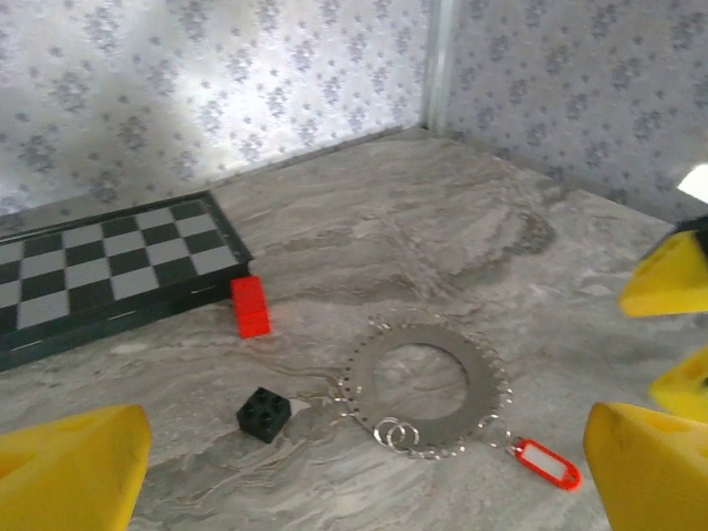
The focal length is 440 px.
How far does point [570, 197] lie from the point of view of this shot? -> roughly 674 mm
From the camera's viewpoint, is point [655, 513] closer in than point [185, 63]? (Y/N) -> Y
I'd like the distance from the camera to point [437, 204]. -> roughly 649 mm
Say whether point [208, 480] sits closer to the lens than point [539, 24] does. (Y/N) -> Y
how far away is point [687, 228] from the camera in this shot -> roughly 282 mm
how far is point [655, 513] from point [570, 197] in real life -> roughly 680 mm
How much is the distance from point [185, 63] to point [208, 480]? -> roughly 544 mm
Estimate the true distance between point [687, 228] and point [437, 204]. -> roughly 386 mm
